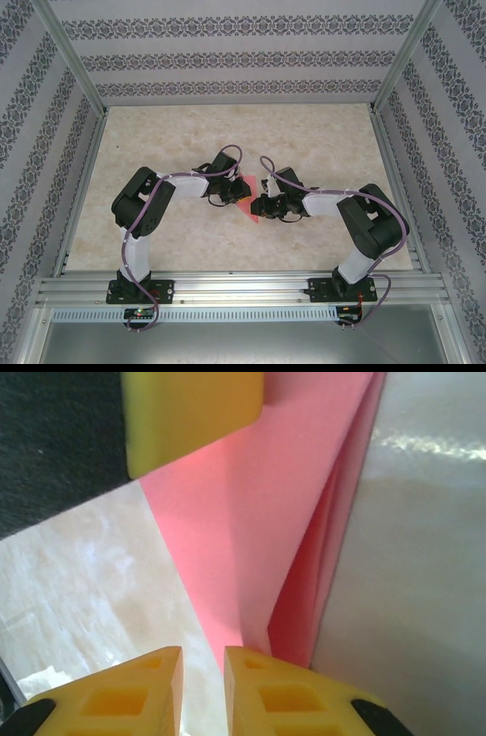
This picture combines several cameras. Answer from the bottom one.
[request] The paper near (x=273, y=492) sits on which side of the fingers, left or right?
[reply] right
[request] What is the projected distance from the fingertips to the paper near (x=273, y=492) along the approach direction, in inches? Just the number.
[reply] 0.5
